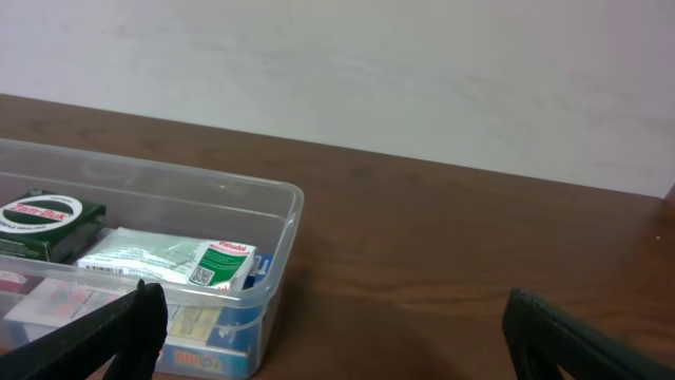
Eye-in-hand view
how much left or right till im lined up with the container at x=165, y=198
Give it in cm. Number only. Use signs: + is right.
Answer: -15.0
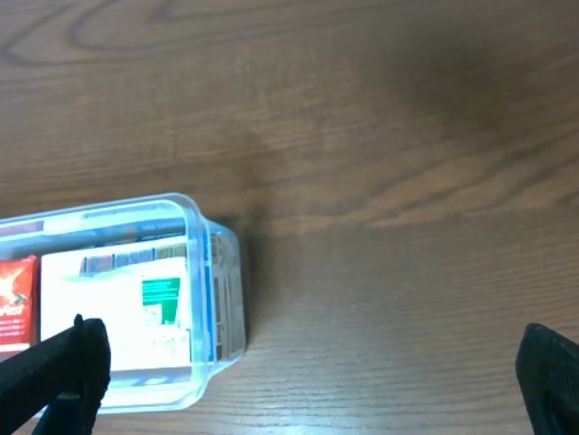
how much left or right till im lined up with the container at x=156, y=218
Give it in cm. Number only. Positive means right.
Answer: -11.5
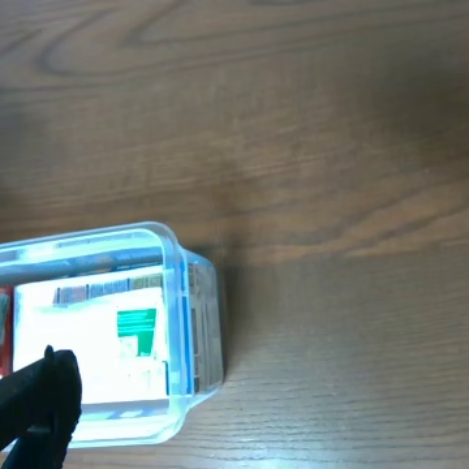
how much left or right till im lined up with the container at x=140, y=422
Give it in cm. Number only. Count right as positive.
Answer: -10.1
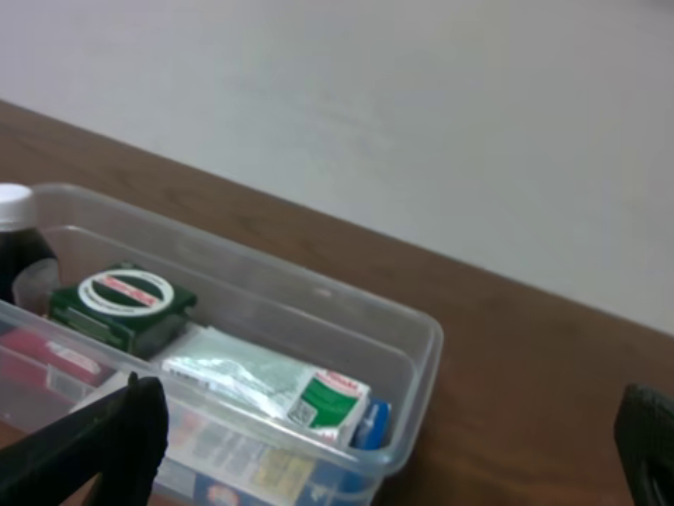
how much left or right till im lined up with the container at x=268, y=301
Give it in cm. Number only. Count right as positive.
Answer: -8.7
